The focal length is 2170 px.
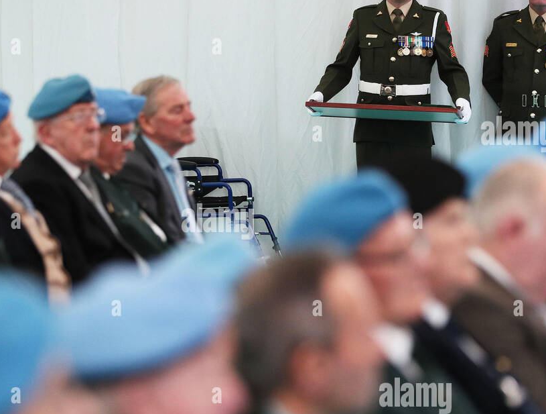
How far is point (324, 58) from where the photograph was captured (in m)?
16.5

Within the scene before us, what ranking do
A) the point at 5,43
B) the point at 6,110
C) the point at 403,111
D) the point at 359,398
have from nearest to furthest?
the point at 359,398 → the point at 6,110 → the point at 403,111 → the point at 5,43

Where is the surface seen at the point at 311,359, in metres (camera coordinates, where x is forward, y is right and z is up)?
(2.74, 0.05, -0.19)

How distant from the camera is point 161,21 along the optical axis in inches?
663

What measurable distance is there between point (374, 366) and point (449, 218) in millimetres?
1141

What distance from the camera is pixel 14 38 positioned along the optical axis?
16.8m

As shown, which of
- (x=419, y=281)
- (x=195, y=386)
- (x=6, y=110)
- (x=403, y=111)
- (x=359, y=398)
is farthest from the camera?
(x=403, y=111)

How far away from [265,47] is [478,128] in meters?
1.76

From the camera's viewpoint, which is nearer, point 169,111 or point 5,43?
point 169,111

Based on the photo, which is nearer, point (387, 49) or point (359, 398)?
point (359, 398)

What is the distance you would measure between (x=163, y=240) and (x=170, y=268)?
5637mm

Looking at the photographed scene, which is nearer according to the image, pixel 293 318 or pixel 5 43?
pixel 293 318

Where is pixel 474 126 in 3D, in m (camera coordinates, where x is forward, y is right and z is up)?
(16.20, 1.50, 0.60)

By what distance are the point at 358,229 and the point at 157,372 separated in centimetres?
109

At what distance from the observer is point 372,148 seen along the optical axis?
15.3m

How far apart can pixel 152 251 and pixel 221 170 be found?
8.81 meters

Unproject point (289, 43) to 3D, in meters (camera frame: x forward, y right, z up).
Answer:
(16.54, 0.13, 1.24)

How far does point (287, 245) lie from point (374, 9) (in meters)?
12.4

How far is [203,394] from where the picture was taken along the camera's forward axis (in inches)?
94.8

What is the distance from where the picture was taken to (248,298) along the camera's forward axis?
2682 millimetres

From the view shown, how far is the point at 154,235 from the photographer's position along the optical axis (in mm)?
8022

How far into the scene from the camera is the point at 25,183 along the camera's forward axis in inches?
294

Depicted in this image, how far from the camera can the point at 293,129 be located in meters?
16.7
